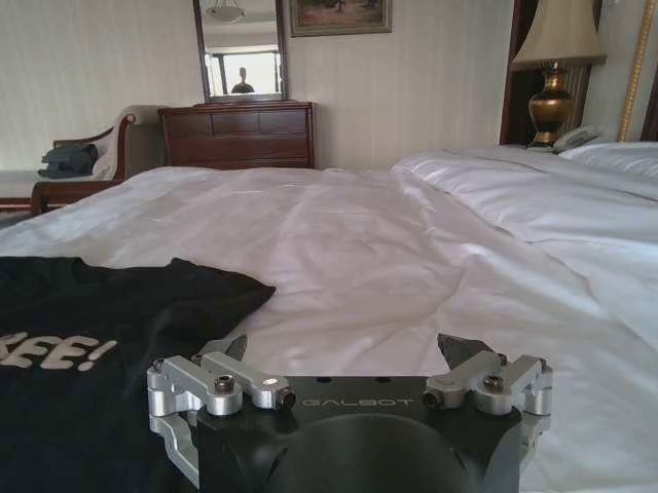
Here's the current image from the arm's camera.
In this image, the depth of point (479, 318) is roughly 45.8 centimeters.
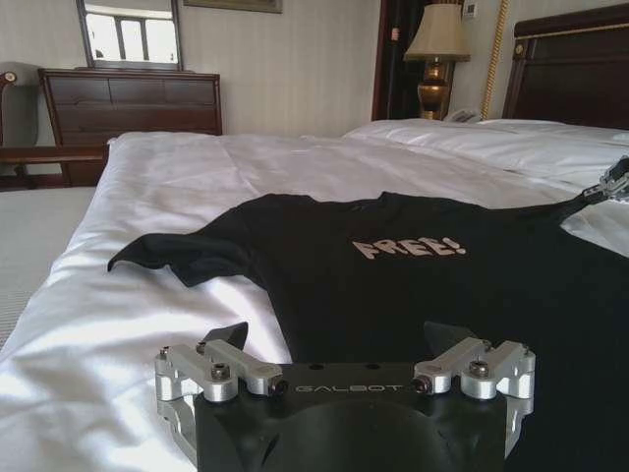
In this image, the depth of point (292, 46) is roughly 345.1 centimeters.
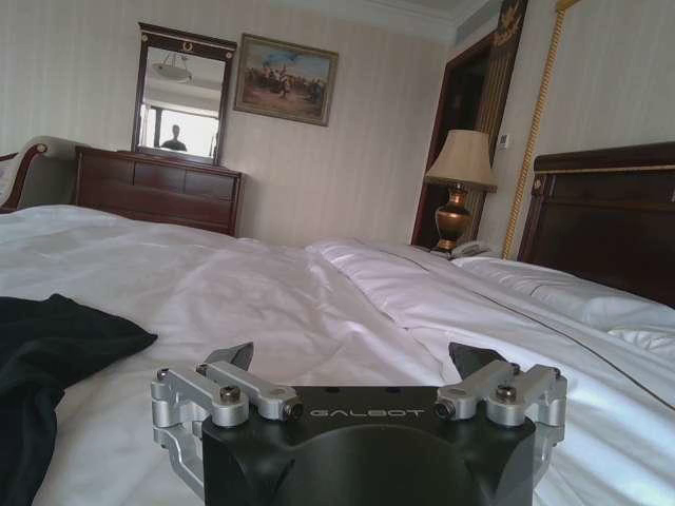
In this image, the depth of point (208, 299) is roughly 74.8 centimeters.
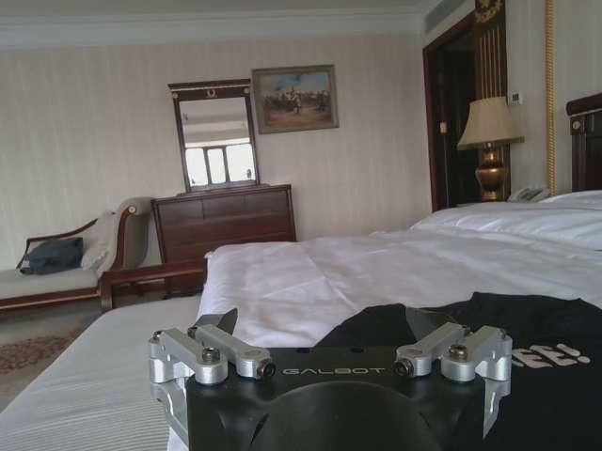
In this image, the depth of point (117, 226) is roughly 273.3 centimeters.
